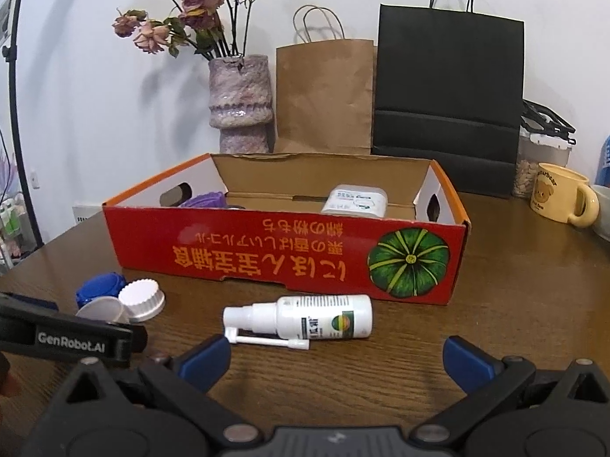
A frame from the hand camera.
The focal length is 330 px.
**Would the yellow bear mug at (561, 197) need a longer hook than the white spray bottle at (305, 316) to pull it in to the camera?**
Yes.

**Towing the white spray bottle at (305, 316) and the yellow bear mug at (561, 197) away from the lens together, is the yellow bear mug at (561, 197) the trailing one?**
No.

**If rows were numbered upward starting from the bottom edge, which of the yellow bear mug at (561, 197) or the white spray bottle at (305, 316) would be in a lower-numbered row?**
The white spray bottle.

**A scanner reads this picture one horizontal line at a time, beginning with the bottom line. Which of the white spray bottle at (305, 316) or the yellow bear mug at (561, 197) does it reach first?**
The white spray bottle.

